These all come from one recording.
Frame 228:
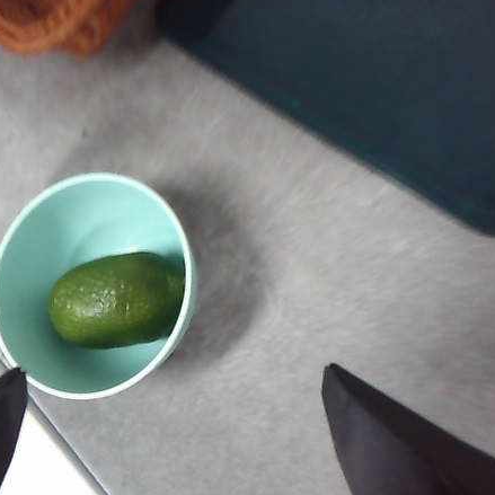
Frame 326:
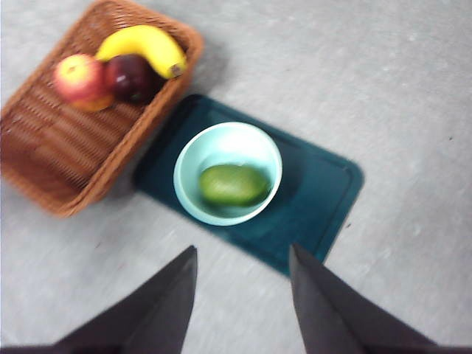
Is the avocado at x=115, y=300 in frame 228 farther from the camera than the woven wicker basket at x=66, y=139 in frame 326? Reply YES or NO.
NO
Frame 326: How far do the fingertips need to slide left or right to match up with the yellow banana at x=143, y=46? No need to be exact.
left: 125 mm
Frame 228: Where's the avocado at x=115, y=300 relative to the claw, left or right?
left
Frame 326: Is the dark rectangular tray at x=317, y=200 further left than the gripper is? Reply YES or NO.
NO
